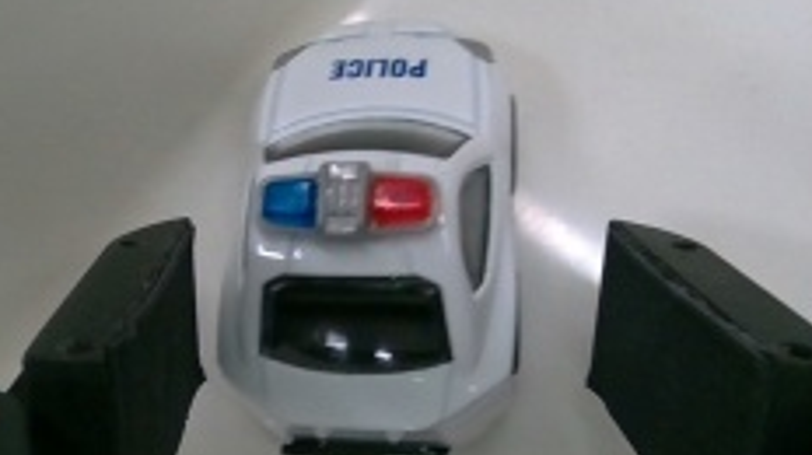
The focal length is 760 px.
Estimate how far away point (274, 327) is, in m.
0.090
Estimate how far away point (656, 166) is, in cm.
12.1
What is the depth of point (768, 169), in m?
0.117
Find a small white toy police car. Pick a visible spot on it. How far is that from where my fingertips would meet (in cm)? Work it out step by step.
Where the fingertips would meet: pixel (390, 292), depth ≈ 11.2 cm
Small white toy police car: pixel (372, 278), depth ≈ 9.1 cm
Ahead = object depth − fingertip depth = 9.1 − 11.2 = -2.1 cm
Right of the fingertips ≈ -0.4 cm
Down from the fingertips ≈ -0.3 cm
Distance = √(ahead² + right² + down²) = √((-2.1)² + (-0.4)² + (-0.3)²) = 2.2 cm
